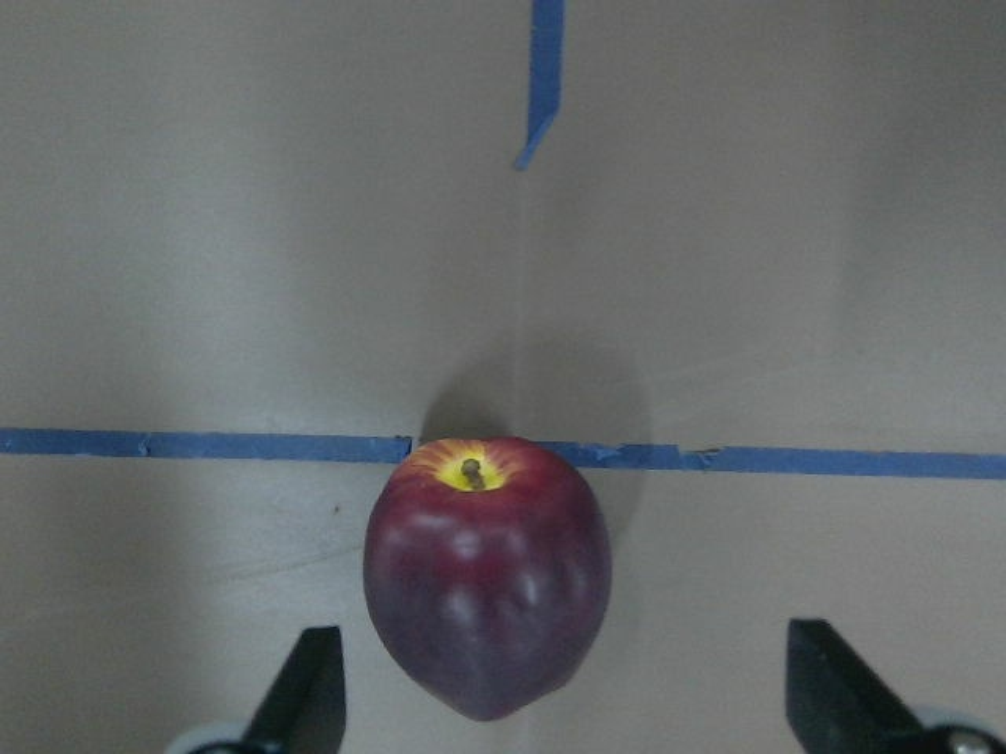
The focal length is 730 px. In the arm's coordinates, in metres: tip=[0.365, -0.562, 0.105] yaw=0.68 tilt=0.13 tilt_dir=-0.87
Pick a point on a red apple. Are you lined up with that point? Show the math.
Red apple: pixel (488, 556)
Spot straight below the gripper: (547, 543)
Error right in the picture ≈ -0.016 m
Error up in the picture ≈ -0.002 m
Picture right, in the arm's axes = (cos(yaw), sin(yaw)) = (cos(0.68), sin(0.68)) = (0.778, 0.629)
Picture up, in the arm's axes = (-sin(yaw), cos(yaw)) = (-0.629, 0.778)
Move = error right × picture right + error up × picture up = -0.016 × (0.778, 0.629) + (-0.002) × (-0.629, 0.778) = (-0.011, -0.012) m
Goal = tip + move = (0.365, -0.562) + (-0.011, -0.012) = (0.354, -0.574) m
Length of the move = √((-0.011)² + (-0.012)²) = 0.016 m
Lined up (within 0.02 m)? 0.016 < 0.02, so yes
